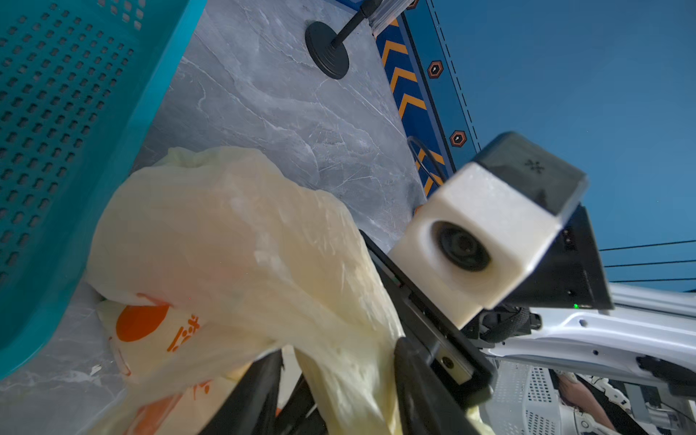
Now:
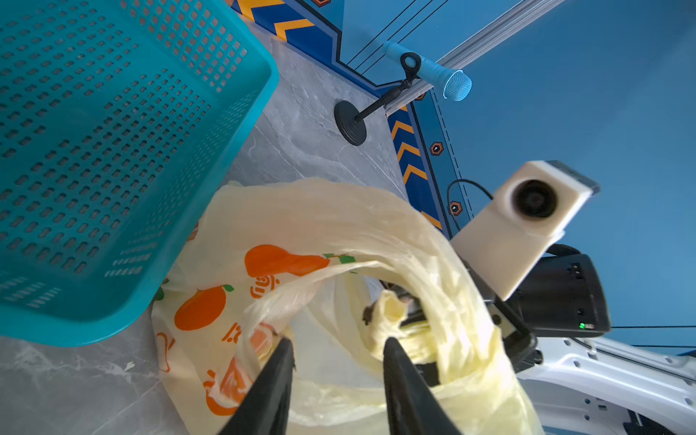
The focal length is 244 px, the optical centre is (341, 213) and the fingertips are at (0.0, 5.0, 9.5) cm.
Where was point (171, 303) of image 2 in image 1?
[111, 308]
